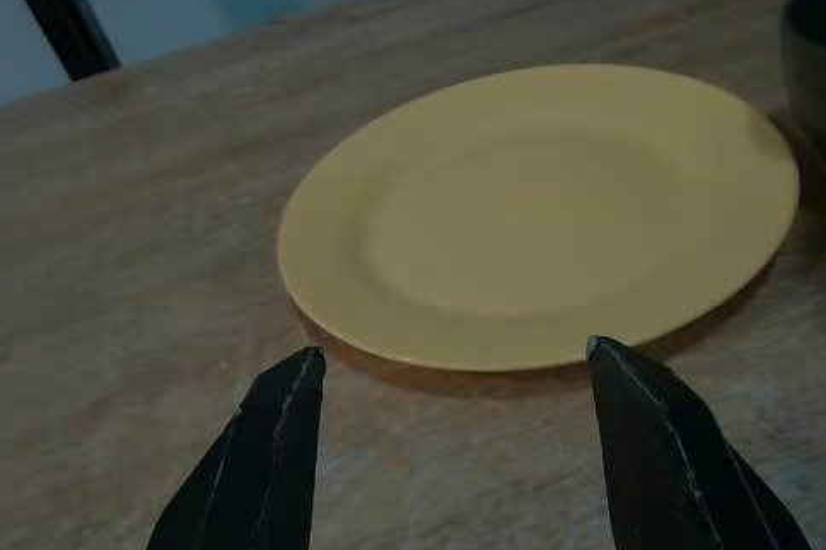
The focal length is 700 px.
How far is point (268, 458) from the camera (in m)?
0.078
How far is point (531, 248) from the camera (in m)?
0.274
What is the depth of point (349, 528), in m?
0.191
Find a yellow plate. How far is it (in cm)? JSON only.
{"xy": [541, 212], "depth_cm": 29.2}
